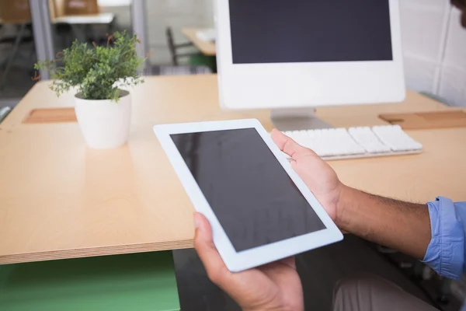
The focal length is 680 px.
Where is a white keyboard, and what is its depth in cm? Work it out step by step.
Location: (356, 142)
Endpoints: (285, 133), (422, 145)
Apparent size = sqrt((422 - 285)**2 + (145 - 133)**2) = 138 px
Actual size ~ 27.1 cm
Distance = focal length * actual size / apparent size = 680 * 27.1 / 138 = 133.5 cm
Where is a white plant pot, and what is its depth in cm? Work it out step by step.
Location: (104, 120)
Endpoints: (76, 117), (130, 122)
Apparent size = sqrt((130 - 76)**2 + (122 - 117)**2) = 54 px
Actual size ~ 10.5 cm
Distance = focal length * actual size / apparent size = 680 * 10.5 / 54 = 132.2 cm
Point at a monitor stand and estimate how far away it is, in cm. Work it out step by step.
Location: (297, 119)
Endpoints: (270, 117), (332, 127)
Apparent size = sqrt((332 - 270)**2 + (127 - 117)**2) = 63 px
Actual size ~ 14.1 cm
Distance = focal length * actual size / apparent size = 680 * 14.1 / 63 = 152.2 cm
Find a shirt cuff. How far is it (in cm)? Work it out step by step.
Location: (445, 239)
Endpoints: (442, 197), (449, 277)
Apparent size = sqrt((449 - 442)**2 + (277 - 197)**2) = 80 px
Actual size ~ 13.6 cm
Distance = focal length * actual size / apparent size = 680 * 13.6 / 80 = 115.6 cm
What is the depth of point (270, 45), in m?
1.38
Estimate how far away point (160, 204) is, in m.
1.14
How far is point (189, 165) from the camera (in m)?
1.04
